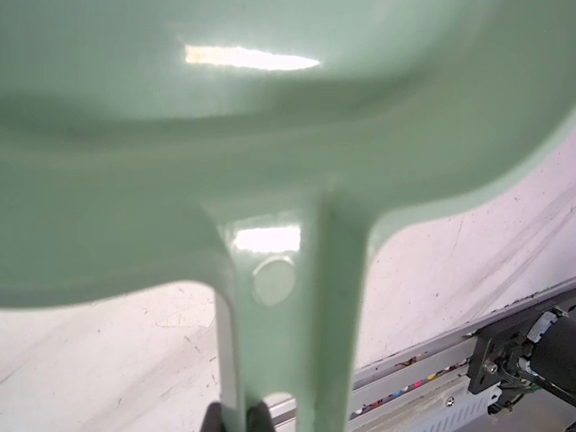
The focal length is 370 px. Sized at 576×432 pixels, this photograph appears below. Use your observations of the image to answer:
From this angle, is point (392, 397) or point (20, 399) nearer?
point (20, 399)

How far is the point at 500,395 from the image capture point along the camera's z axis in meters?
0.448

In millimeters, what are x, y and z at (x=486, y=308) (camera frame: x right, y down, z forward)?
(173, 77, 360)

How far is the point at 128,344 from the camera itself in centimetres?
16.6

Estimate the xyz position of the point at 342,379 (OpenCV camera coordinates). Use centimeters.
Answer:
(1.0, 2.8, 7.2)

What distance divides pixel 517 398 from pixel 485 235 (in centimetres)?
26.4

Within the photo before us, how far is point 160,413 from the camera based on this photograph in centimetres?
19.0

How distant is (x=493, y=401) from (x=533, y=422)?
164 mm

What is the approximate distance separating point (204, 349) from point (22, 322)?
0.088 metres

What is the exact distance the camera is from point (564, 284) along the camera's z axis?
0.444 meters

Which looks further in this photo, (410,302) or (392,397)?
(392,397)

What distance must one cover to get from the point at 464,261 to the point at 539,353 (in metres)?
0.169

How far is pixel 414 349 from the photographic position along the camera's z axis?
31.4cm

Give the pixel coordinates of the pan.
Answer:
(120, 59)

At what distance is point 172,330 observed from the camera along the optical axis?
17.7cm

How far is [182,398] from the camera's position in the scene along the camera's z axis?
195 mm

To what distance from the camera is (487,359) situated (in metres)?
0.381

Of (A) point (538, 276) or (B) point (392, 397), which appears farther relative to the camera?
(A) point (538, 276)
